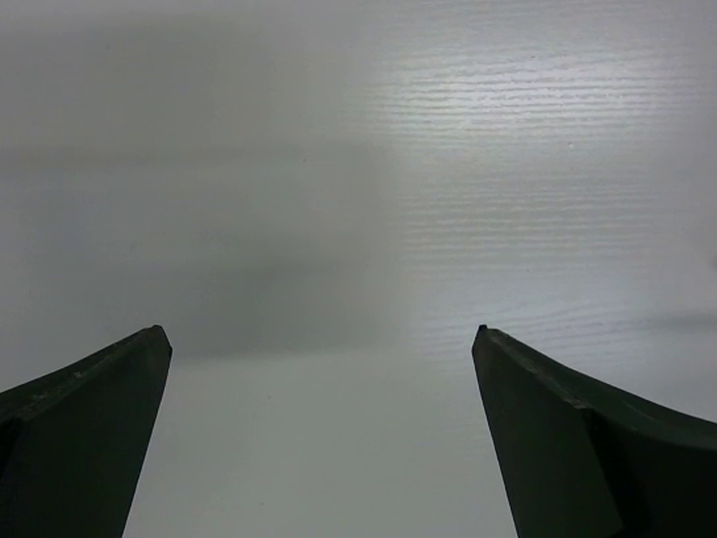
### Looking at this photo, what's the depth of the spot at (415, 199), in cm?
Maybe 23.9 cm.

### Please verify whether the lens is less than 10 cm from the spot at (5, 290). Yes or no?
No

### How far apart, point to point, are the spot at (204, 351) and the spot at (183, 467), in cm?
~7.3 cm

